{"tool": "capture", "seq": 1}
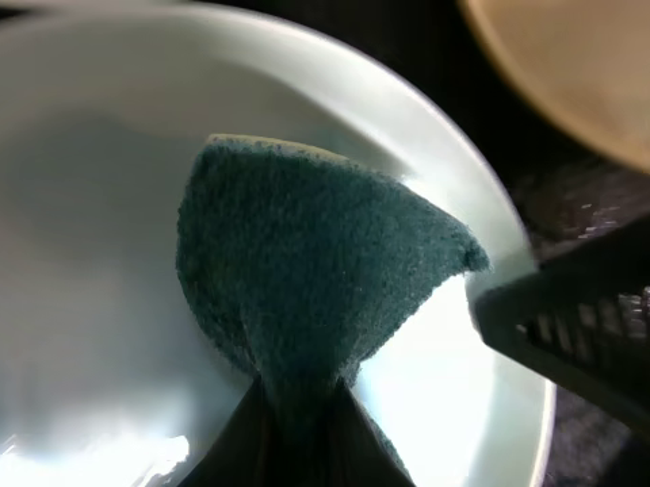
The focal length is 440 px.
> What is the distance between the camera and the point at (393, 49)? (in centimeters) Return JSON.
{"answer_cm": 12.4}
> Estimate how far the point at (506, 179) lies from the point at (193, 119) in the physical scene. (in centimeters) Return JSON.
{"answer_cm": 9.6}
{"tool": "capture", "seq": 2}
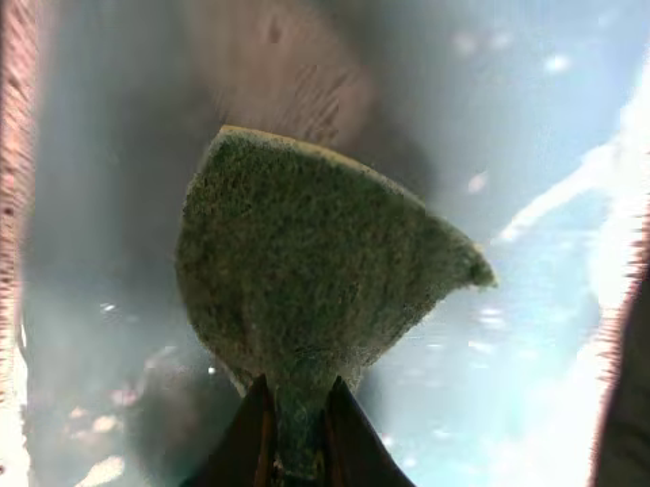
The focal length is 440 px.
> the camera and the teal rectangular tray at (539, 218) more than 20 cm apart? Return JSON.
{"answer": false}
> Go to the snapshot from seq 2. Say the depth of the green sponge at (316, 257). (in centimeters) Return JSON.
{"answer_cm": 9.5}
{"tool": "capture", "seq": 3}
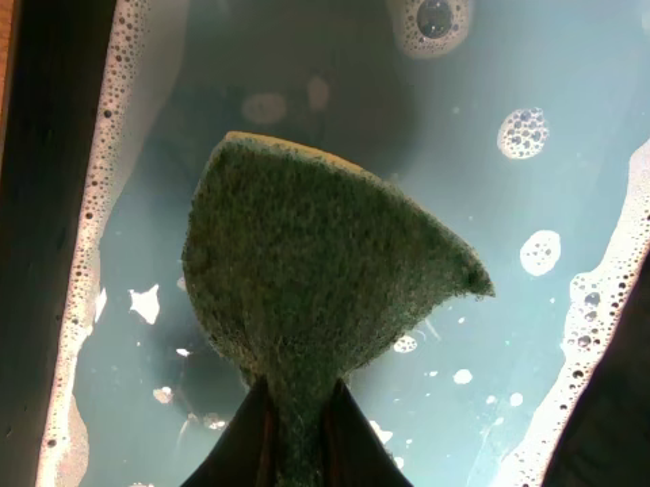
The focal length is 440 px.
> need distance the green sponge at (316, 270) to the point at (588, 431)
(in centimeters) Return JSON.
{"answer_cm": 12.8}
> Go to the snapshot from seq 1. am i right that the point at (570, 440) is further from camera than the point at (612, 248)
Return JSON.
{"answer": true}
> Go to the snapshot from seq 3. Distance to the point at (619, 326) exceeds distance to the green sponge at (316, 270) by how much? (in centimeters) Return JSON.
{"answer_cm": 6.4}
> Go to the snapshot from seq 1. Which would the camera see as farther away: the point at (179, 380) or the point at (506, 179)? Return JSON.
{"answer": "point at (506, 179)"}
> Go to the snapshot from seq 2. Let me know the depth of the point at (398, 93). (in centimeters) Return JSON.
{"answer_cm": 11.5}
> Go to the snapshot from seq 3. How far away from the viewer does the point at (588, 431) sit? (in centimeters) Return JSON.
{"answer_cm": 15.5}
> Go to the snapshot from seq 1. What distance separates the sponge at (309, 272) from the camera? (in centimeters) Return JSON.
{"answer_cm": 9.3}
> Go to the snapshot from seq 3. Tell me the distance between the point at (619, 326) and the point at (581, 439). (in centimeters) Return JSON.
{"answer_cm": 4.1}
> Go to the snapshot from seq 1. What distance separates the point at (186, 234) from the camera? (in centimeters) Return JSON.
{"answer_cm": 9.8}
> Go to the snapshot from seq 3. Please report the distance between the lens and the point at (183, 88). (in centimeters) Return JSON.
{"answer_cm": 11.5}
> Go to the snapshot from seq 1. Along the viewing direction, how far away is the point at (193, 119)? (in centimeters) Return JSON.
{"answer_cm": 10.5}
